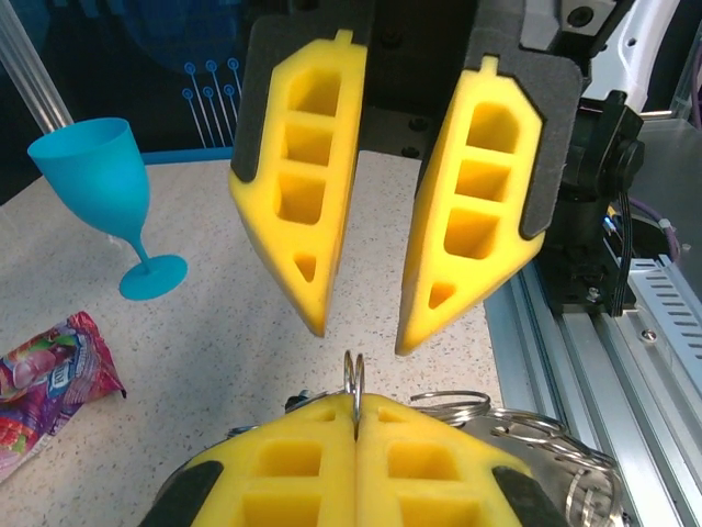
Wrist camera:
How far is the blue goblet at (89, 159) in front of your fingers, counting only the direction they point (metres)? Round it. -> Still 0.27 m.
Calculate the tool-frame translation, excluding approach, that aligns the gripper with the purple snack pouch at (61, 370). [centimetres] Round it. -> It's 23 cm left and 15 cm down.
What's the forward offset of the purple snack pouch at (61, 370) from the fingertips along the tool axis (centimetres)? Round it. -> 18 cm in the pointing direction.
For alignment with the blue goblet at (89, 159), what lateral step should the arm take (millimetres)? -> It's 219 mm left.
